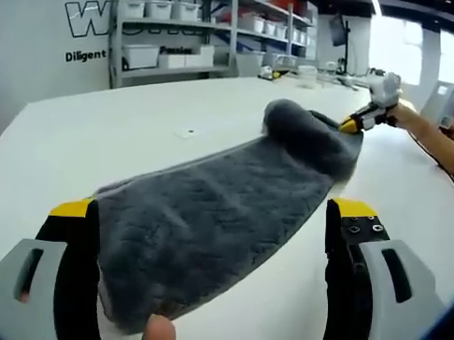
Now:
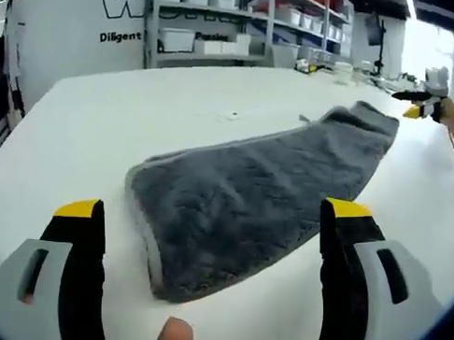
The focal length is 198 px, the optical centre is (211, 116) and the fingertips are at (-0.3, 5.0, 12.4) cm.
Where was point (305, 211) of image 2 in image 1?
[258, 233]
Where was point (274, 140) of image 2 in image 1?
[223, 158]
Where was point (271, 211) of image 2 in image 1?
[220, 236]
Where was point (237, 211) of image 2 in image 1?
[185, 239]
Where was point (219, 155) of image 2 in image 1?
[166, 181]
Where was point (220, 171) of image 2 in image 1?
[167, 198]
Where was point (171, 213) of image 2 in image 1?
[117, 247]
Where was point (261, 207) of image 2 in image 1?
[209, 233]
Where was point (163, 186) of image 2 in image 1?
[111, 219]
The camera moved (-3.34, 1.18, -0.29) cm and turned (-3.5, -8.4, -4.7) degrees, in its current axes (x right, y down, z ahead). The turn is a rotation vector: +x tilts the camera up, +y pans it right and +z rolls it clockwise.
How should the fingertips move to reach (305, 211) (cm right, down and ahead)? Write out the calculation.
Same point in image 1: (258, 233)
Lens distortion: too large to triangulate
Depth ≈ 16.0 cm
Right of the camera ≈ 9.1 cm
Down from the camera ≈ 9.2 cm
Offset = (right, down, depth) - fingertips = (9.1, 9.2, 16.0) - (-0.3, 5.0, 12.4) = (9.4, 4.2, 3.6) cm
Would the fingertips close on that exact spot? no
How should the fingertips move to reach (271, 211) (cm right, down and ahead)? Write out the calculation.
Same point in image 1: (220, 236)
Lens distortion: too large to triangulate
Depth ≈ 16.2 cm
Right of the camera ≈ 5.6 cm
Down from the camera ≈ 8.8 cm
Offset = (right, down, depth) - fingertips = (5.6, 8.8, 16.2) - (-0.3, 5.0, 12.4) = (5.9, 3.8, 3.8) cm
Would the fingertips close on that exact spot? no
